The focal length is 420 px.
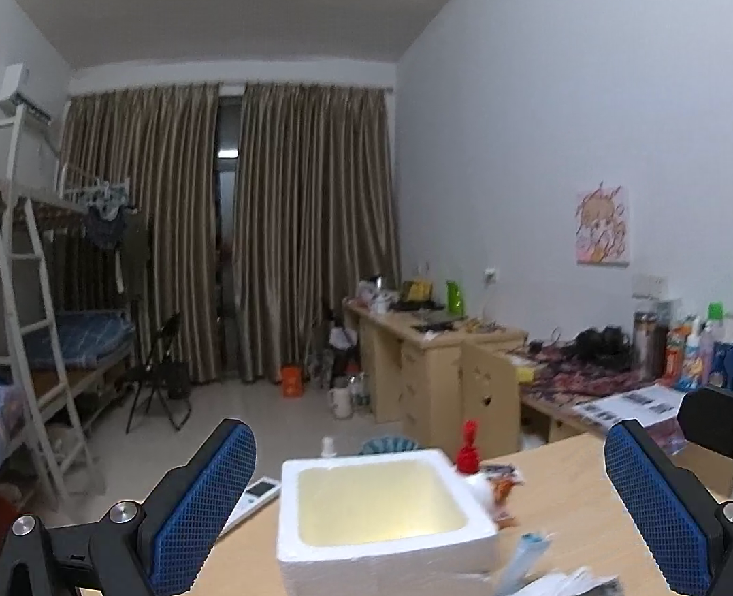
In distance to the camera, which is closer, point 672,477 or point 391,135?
point 672,477

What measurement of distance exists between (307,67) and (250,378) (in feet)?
9.846

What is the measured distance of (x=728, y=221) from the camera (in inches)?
35.48

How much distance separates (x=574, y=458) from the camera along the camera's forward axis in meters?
0.688

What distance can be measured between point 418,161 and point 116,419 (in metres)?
3.157

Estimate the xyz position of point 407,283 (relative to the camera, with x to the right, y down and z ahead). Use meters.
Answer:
(0.316, -0.110, 3.244)

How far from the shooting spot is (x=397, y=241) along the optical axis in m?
3.951

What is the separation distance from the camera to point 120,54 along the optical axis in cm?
302.1

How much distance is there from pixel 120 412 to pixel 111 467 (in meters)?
0.950

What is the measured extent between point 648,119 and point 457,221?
1.628m

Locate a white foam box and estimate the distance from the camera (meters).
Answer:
[386, 553], 0.278 meters

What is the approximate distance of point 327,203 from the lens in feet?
12.512

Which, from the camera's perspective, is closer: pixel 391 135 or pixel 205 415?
pixel 205 415

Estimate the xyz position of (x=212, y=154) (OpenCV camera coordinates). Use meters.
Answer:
(-1.440, -1.291, 3.507)

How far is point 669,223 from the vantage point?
44.85 inches

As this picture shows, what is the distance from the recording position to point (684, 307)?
1094 mm

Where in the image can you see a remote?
[252, 496]

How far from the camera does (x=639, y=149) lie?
1232 mm

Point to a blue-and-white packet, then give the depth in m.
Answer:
[525, 559], 0.367 m

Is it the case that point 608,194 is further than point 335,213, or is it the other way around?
point 335,213
